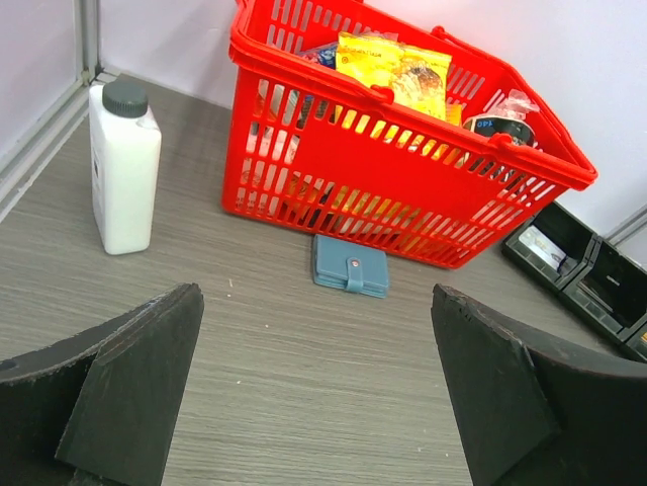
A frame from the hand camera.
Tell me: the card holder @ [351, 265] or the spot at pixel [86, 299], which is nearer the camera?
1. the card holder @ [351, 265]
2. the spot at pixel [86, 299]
2
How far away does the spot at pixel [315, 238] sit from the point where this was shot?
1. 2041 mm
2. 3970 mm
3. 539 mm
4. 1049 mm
3
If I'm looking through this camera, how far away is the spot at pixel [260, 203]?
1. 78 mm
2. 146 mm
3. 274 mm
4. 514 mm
4
